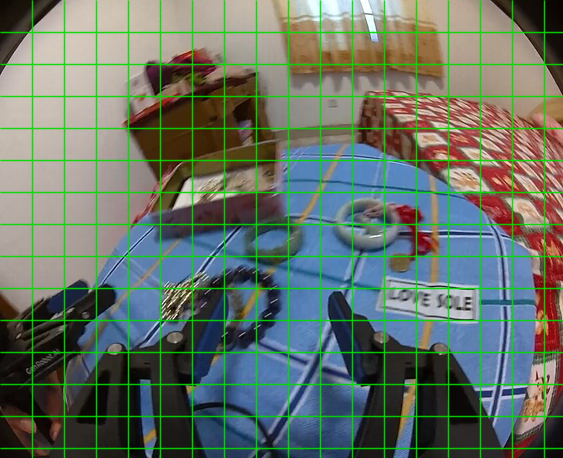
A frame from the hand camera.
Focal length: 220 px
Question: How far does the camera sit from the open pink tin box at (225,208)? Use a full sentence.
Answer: The depth of the open pink tin box at (225,208) is 26.5 centimeters.

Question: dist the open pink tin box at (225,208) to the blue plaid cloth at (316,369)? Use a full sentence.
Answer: The distance of the open pink tin box at (225,208) from the blue plaid cloth at (316,369) is about 20.8 centimeters.

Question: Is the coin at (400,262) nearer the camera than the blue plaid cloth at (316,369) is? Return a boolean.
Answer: False

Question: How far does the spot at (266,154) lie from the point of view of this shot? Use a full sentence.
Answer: The photo places the spot at (266,154) at a depth of 35.9 centimeters.

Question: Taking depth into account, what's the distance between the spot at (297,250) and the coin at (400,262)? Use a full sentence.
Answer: Going straight from the spot at (297,250) to the coin at (400,262) covers 10.7 centimeters.

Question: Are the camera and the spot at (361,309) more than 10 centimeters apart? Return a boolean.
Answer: True

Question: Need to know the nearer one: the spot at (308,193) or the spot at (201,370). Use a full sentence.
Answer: Between the spot at (308,193) and the spot at (201,370), the one closer to the camera is the spot at (201,370).

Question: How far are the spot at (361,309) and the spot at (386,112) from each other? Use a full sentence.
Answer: A straight line from the spot at (361,309) to the spot at (386,112) would be 77.1 centimeters long.

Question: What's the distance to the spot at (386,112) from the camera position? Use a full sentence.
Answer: The estimated depth of the spot at (386,112) from the camera is 61.2 centimeters.

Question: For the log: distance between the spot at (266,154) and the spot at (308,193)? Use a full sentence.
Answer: The actual distance between the spot at (266,154) and the spot at (308,193) is close to 12.5 centimeters.

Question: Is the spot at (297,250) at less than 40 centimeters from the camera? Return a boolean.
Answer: True

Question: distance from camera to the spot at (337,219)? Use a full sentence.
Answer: The depth of the spot at (337,219) is 23.0 centimeters.

